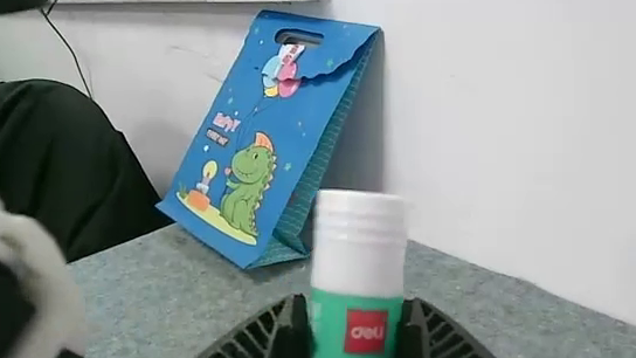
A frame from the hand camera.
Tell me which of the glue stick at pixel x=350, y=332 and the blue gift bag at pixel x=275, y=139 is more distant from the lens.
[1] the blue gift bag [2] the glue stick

[1] the blue gift bag

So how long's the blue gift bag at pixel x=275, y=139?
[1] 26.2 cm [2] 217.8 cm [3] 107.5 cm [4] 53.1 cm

[1] 26.2 cm

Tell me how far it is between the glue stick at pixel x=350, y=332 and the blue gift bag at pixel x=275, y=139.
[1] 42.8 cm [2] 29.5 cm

[1] 42.8 cm

